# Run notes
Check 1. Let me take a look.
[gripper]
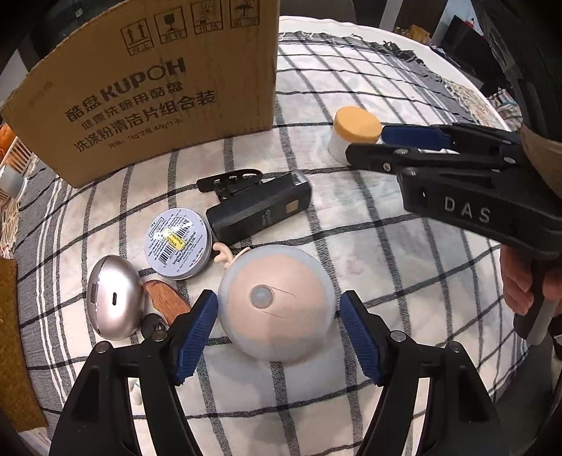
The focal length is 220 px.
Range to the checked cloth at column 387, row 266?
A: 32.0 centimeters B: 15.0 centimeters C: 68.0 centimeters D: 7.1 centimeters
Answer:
B
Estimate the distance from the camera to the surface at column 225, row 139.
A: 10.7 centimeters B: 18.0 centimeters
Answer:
B
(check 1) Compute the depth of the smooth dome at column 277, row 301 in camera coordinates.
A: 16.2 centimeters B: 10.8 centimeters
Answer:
B
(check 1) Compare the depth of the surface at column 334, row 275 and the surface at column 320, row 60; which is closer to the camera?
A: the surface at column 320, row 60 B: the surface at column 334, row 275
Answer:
B
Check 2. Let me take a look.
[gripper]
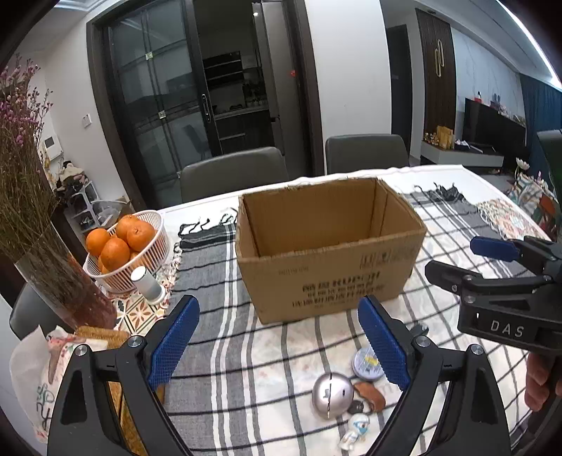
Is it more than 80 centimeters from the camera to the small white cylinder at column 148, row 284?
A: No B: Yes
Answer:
A
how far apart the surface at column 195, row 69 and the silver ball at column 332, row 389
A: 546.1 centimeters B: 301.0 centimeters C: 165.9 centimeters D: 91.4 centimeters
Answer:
C
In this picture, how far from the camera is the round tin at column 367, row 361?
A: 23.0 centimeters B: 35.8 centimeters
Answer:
A
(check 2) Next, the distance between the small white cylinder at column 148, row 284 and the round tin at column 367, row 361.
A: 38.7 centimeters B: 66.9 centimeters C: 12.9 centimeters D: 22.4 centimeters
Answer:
A
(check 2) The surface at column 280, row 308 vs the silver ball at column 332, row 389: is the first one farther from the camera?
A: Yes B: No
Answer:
A
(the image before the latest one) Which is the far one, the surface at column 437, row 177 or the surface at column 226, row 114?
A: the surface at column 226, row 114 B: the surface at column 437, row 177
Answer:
A
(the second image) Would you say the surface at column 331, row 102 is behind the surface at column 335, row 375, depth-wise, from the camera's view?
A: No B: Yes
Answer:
B
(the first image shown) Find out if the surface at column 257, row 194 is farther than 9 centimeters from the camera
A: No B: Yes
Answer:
B
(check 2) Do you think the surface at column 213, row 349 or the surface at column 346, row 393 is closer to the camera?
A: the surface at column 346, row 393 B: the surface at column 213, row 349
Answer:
A
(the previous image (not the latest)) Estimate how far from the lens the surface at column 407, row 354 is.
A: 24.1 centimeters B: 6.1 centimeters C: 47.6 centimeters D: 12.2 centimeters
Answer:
B
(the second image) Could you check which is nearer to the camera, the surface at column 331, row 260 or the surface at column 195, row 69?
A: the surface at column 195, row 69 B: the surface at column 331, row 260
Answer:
B
